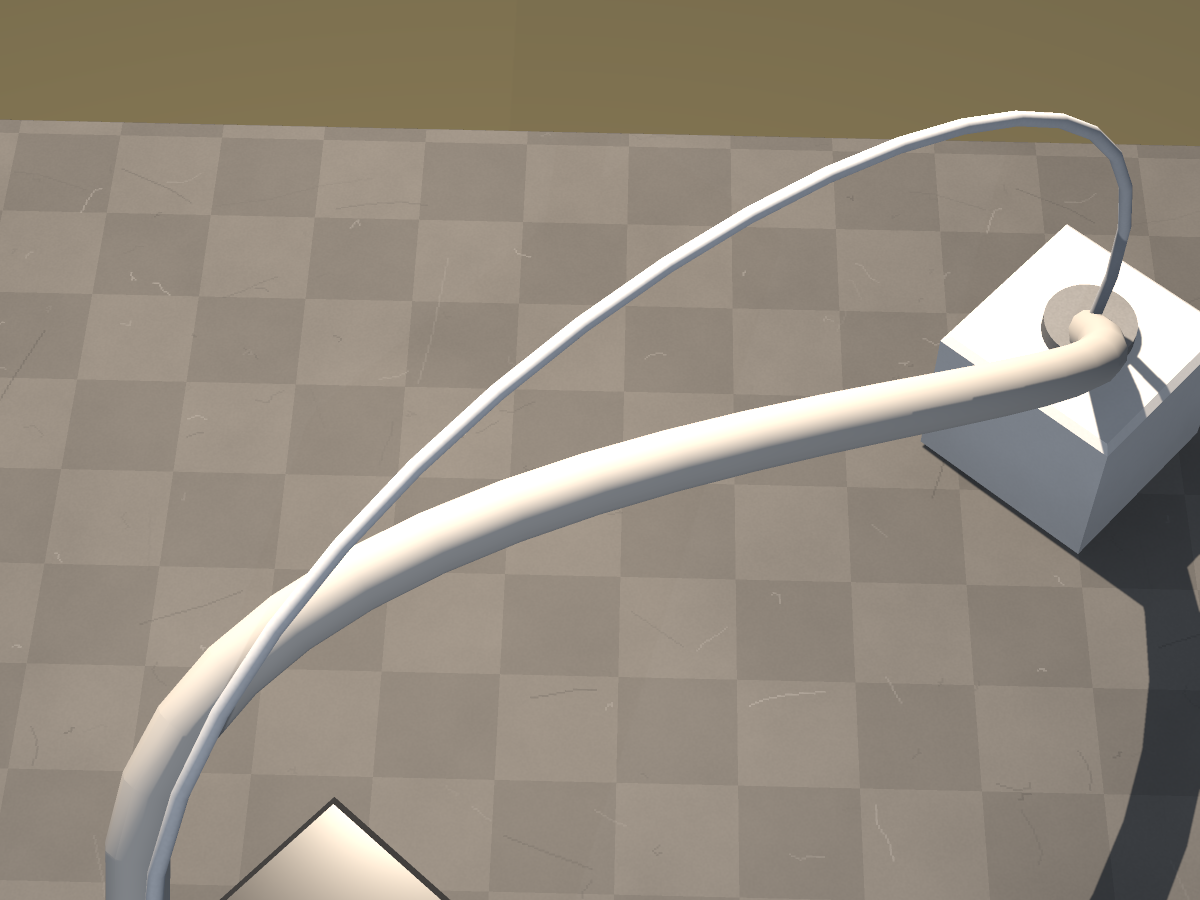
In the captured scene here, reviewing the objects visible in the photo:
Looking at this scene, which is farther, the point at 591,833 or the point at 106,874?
the point at 591,833

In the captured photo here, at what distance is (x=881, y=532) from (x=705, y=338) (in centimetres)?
8.6

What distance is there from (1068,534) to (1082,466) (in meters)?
0.032

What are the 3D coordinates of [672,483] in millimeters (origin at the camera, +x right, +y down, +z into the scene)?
(15, 7, 509)

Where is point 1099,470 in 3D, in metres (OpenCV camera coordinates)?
(0.136, 0.006, 0.682)

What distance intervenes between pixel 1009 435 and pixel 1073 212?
11.9cm

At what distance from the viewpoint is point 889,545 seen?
0.718 metres

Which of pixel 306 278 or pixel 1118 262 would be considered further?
pixel 306 278

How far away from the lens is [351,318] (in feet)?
2.506

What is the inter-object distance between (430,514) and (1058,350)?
0.610 feet

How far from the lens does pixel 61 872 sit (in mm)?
657

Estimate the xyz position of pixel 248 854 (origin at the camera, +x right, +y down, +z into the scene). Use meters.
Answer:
(-0.093, 0.106, 0.660)

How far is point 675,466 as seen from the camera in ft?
1.665

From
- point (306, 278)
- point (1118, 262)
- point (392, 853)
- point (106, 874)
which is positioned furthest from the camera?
point (306, 278)

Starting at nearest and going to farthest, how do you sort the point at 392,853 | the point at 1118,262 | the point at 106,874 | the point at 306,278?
1. the point at 106,874
2. the point at 392,853
3. the point at 1118,262
4. the point at 306,278

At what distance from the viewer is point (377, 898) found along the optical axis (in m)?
0.537

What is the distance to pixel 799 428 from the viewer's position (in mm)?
525

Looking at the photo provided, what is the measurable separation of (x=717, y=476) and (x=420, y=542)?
0.067 metres

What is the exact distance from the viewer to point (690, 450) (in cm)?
51.0

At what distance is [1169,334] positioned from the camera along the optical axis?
697 millimetres

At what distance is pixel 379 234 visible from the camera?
783 mm

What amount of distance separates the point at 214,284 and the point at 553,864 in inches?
8.75
